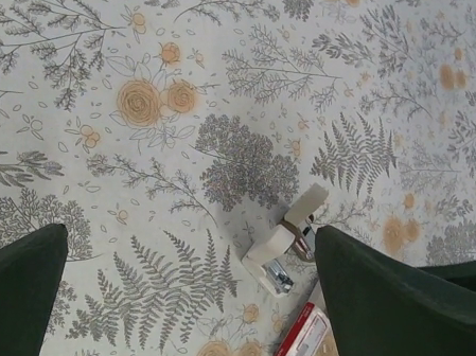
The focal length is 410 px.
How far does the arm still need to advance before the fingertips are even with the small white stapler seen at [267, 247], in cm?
8.8 cm.
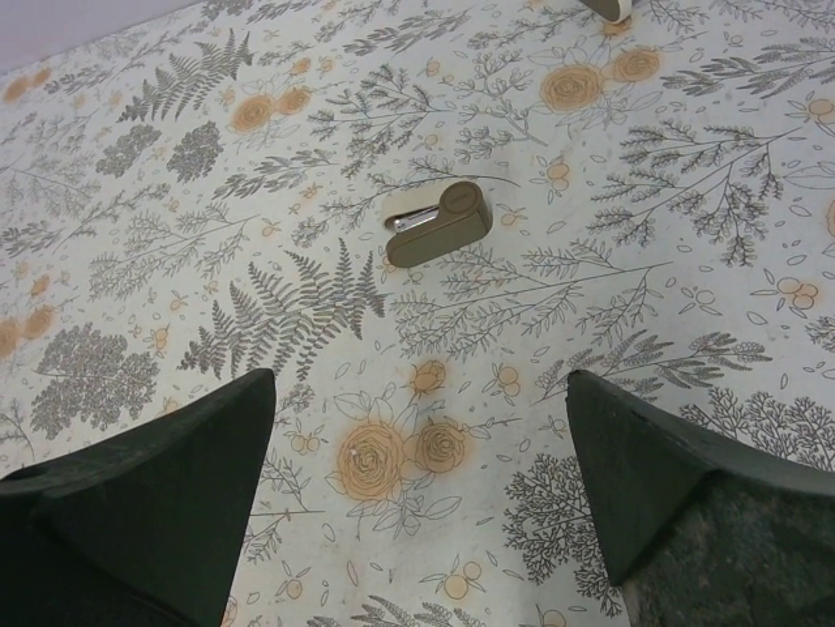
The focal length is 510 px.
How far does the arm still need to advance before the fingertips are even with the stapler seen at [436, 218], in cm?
15.1 cm.
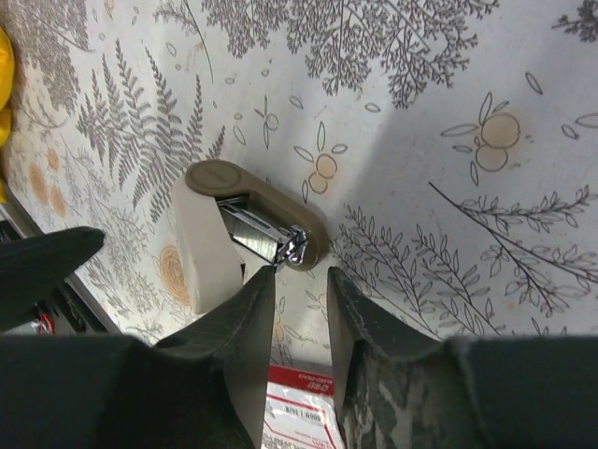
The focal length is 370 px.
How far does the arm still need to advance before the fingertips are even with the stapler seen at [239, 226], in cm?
1.5 cm.
